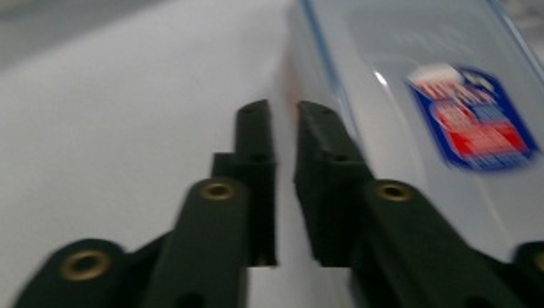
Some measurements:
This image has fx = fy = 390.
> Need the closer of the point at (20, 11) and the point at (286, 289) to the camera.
The point at (286, 289).
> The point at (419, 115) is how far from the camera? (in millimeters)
168 millimetres.
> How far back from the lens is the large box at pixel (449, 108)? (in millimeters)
174 millimetres.
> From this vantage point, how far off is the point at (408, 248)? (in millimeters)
63 millimetres.
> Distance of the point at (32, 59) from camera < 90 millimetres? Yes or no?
No.
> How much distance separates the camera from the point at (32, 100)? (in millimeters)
200 millimetres.
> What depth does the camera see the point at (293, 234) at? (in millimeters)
199 millimetres.
